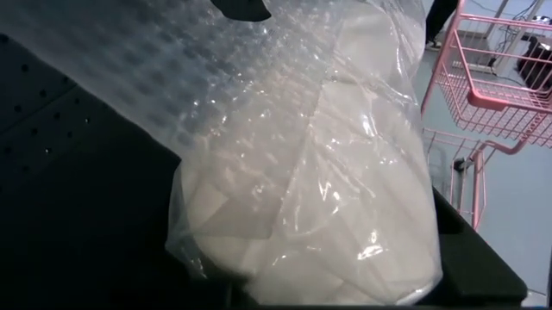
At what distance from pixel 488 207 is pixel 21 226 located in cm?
158.4

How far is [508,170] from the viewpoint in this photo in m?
1.454

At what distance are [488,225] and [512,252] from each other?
0.126 meters

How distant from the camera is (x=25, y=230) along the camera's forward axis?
0.764 feet

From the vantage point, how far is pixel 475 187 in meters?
1.285

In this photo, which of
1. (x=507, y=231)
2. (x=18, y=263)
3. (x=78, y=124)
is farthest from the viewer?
(x=507, y=231)

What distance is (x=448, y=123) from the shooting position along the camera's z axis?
1716 mm

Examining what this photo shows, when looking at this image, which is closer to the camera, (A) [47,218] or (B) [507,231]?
(A) [47,218]

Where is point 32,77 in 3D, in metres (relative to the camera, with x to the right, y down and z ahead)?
(-0.206, -0.069, 0.240)

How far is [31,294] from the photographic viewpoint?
0.672 feet

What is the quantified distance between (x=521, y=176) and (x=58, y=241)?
1.862m

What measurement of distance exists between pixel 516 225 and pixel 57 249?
1606mm

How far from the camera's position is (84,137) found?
29.8cm

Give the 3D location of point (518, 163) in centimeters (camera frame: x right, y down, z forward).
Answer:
(128.8, 1.8, 149.9)

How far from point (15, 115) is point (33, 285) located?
13.8 centimetres

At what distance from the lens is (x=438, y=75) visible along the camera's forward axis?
1033mm

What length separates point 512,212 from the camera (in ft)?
4.209

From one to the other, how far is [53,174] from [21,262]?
8.3 cm

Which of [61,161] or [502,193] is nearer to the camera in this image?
[61,161]

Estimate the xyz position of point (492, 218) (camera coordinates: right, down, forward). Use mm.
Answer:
(953, 258, 1247)

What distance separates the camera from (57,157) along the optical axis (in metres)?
0.278

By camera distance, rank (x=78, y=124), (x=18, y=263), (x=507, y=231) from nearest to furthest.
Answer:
(x=18, y=263) < (x=78, y=124) < (x=507, y=231)

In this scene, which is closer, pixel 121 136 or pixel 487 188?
pixel 121 136
